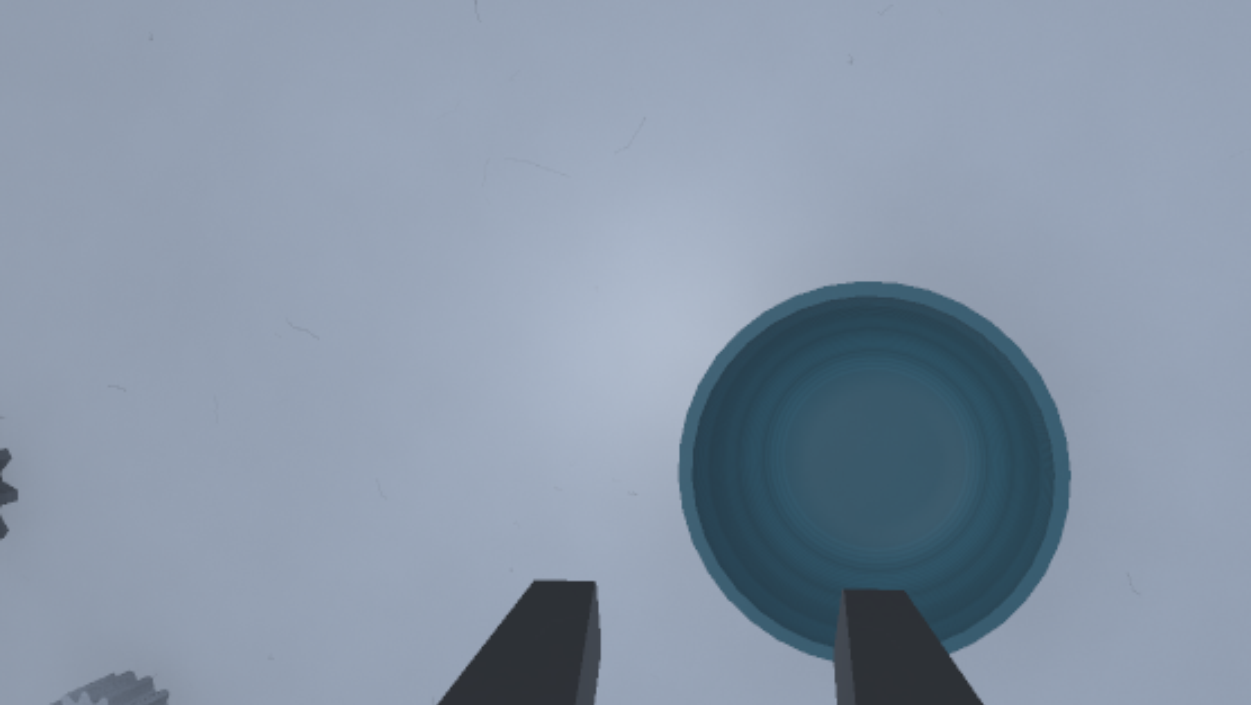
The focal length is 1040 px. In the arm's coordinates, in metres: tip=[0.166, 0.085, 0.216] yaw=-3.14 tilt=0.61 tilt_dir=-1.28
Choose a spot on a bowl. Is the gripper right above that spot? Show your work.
Bowl: at (874, 465)
Spot straight below the gripper: (847, 430)
Gap right in the image ≈ 0.006 m
Gap up in the image ≈ -0.007 m
Image right, in the arm's axes = (cos(yaw), sin(yaw)) = (cos(-3.14), sin(-3.14)) = (-1.000, -0.002)
Image up, in the arm's axes = (-sin(yaw), cos(yaw)) = (0.002, -1.000)
Move = gap right × image right + gap up × image up = 0.006 × (-1.000, -0.002) + (-0.007) × (0.002, -1.000) = (-0.006, 0.007) m
New position = tip + move = (0.166, 0.085) + (-0.006, 0.007) = (0.160, 0.092) m
Length of the move = √((-0.006)² + 0.007²) = 0.009 m
Lined up (within 0.02 m)? 0.009 < 0.02, so yes
